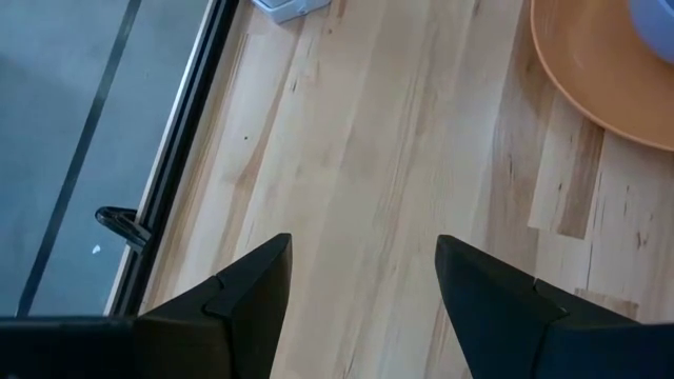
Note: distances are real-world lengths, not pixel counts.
(1) The spot at (30, 56) to the spot at (108, 101), how far? Answer in a sentence.
Solution: I get 0.68 m.
(2) Can you see whether the spot at (59, 90) or the spot at (504, 222) is farther from the camera? Tell me briefly.
Solution: Probably the spot at (59, 90).
(3) Kindly provide the distance between the spot at (391, 97) and the spot at (27, 99). Tell me briefly.
Solution: Just about 2.32 m.
